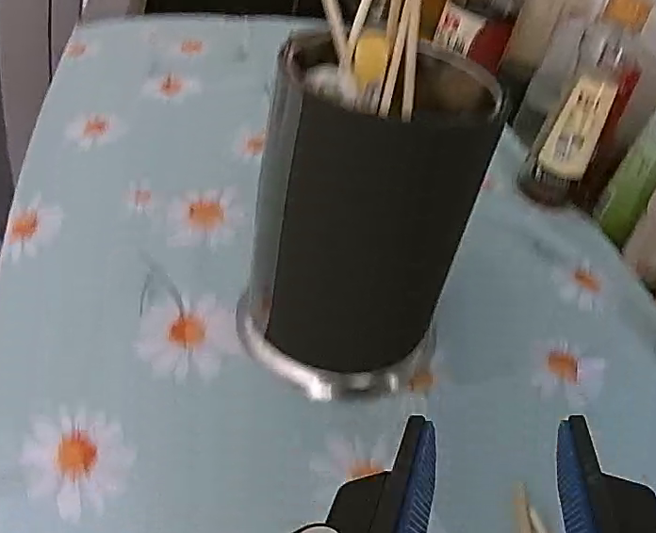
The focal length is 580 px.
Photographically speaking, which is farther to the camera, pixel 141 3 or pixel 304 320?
pixel 141 3

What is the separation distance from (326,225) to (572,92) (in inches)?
11.33

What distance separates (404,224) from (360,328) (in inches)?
2.64

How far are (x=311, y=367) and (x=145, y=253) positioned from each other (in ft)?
0.468

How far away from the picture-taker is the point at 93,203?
40.0 centimetres

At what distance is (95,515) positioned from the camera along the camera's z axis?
0.793 ft

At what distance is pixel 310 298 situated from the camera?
276 millimetres

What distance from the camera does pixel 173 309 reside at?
341 mm

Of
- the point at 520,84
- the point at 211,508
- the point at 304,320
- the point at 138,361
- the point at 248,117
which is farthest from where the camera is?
the point at 520,84

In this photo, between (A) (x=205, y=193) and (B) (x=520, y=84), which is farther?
(B) (x=520, y=84)

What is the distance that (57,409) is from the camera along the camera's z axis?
27.9cm

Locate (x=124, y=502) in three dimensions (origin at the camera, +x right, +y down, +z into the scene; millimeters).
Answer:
(-102, 106, 249)

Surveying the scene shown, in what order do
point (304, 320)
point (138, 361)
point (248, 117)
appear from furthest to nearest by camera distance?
point (248, 117)
point (138, 361)
point (304, 320)

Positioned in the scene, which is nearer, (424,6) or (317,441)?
(317,441)

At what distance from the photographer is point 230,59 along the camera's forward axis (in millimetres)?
604

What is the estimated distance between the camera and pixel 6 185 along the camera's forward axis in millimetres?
1289

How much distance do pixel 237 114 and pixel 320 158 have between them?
31.6 cm

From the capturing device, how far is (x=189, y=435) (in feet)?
0.923

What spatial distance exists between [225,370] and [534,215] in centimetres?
29.6

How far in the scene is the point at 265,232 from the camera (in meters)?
0.278

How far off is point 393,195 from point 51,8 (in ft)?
3.761

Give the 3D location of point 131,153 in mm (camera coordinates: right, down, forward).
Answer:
(-164, -90, 451)

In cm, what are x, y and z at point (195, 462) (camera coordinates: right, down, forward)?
(-6.9, 9.3, 27.0)
